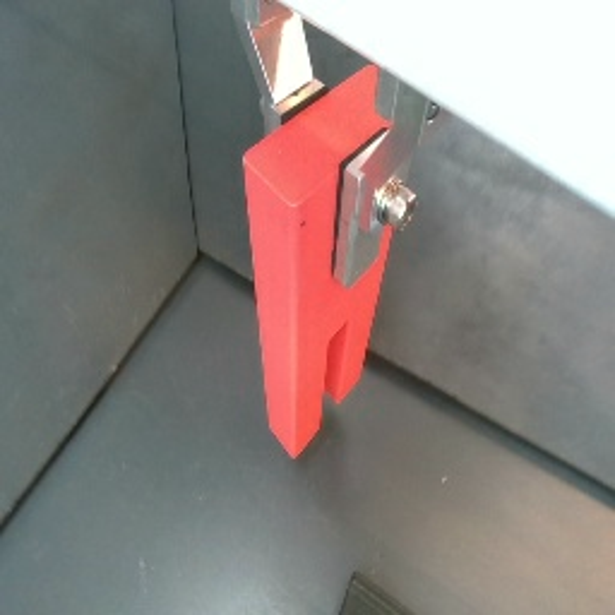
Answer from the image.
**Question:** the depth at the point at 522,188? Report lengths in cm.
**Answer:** About 25.2 cm

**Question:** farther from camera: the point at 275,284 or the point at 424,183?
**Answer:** The point at 424,183

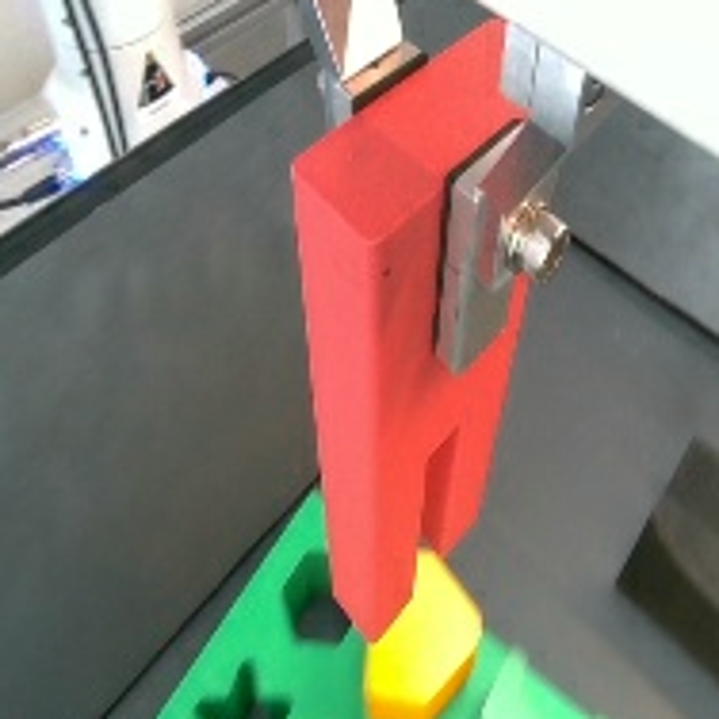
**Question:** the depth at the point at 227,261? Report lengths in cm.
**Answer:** About 44.3 cm

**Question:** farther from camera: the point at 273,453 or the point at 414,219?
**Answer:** The point at 273,453

